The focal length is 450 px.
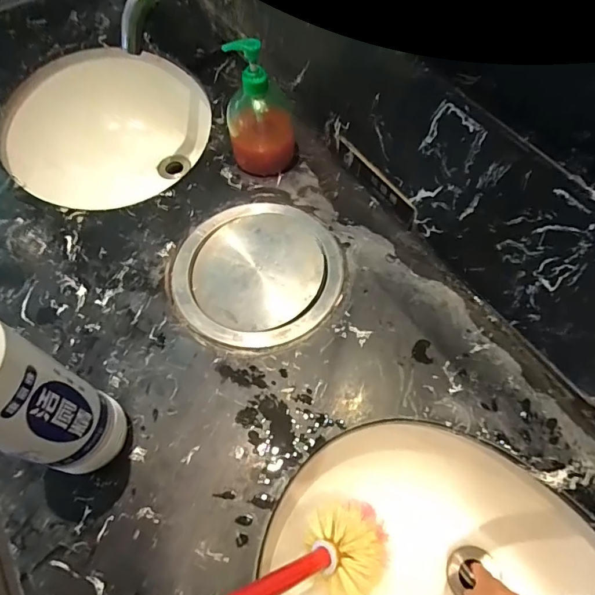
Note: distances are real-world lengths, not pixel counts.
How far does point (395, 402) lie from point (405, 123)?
0.950ft

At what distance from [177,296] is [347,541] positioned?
31.5cm

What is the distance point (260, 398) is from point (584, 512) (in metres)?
0.32

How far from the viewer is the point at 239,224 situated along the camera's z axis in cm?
57.6

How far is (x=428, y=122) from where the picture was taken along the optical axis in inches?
17.33

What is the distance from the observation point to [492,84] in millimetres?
394

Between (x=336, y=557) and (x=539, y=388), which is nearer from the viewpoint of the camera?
(x=336, y=557)

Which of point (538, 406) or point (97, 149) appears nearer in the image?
point (538, 406)

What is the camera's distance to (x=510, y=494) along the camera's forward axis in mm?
535

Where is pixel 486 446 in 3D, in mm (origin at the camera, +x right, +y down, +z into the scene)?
(187, 148, 444)

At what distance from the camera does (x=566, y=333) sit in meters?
0.43

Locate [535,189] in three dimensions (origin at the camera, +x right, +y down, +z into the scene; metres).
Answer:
(0.199, -0.090, 0.375)

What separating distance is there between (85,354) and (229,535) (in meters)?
0.25

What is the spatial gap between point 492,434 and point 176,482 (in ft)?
1.03

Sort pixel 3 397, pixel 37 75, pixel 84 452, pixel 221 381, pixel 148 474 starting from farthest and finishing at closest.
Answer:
pixel 37 75 → pixel 221 381 → pixel 148 474 → pixel 84 452 → pixel 3 397

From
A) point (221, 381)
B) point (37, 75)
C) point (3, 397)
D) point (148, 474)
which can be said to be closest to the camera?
point (3, 397)

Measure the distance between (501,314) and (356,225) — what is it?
0.20 metres

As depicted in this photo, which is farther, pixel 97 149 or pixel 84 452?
pixel 97 149

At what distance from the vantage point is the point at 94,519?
0.42 meters

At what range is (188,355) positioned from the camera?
0.50 m

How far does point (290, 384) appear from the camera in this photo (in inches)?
18.78

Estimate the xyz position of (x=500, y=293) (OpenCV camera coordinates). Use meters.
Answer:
(0.215, -0.004, 0.477)

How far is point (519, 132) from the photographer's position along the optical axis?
1.210 ft
